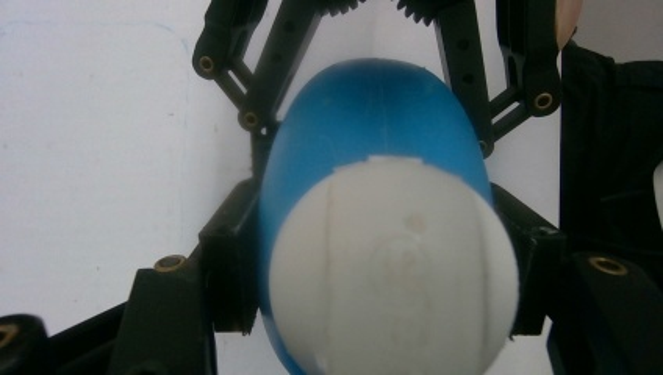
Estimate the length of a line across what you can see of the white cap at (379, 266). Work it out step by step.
Actual size ≈ 4.4 cm
Edge pixels: (271, 266), (515, 266)
Size in the image = 515 - 271 = 244 px
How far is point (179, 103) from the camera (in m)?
0.28
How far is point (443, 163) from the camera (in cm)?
7.0
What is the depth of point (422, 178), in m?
0.06
